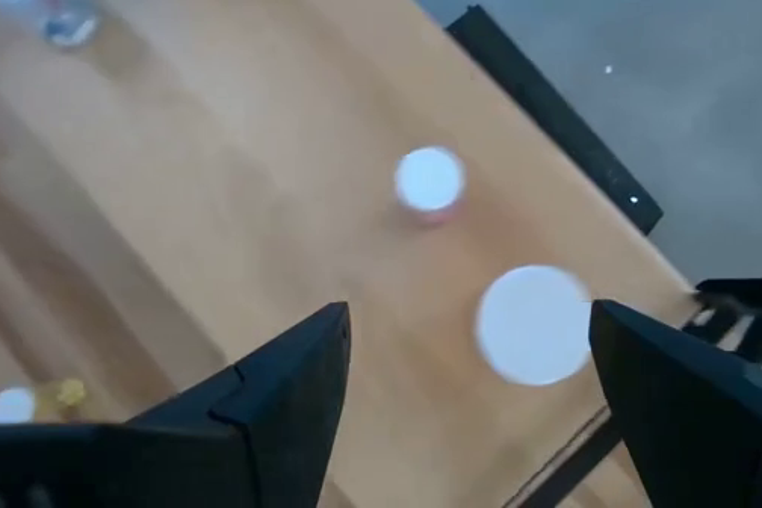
### gripper pushed 4 cm where it points... still short of the white lid near <534, 306>? Return a boolean.
true

### is the gripper right of the white lid near <534, 306>
Return a boolean.
false

### In this image, how far are the gripper's fingertips from the round white cap near <14, 402>? Reply in plain English.
It measures 39.1 cm.

